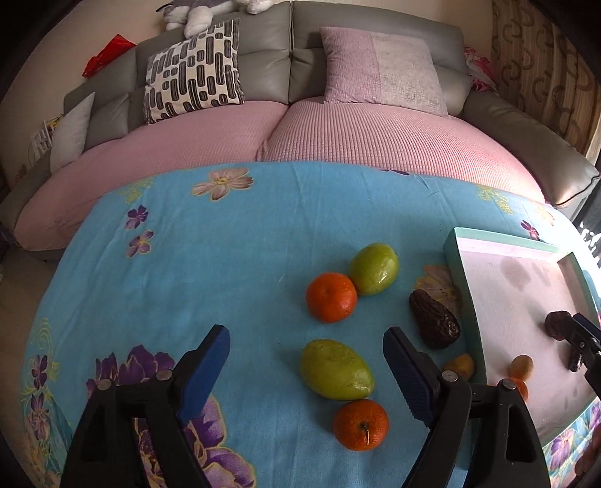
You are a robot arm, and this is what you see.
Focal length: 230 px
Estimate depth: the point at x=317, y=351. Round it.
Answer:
14 centimeters
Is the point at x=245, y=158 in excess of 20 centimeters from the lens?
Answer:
yes
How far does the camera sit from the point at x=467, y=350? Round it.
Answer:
15 centimeters
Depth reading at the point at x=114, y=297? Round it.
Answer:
19 centimeters
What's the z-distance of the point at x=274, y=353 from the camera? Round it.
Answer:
16 centimeters
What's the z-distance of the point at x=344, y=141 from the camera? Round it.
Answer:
38 centimeters
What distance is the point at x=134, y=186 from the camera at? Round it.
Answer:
31 centimeters
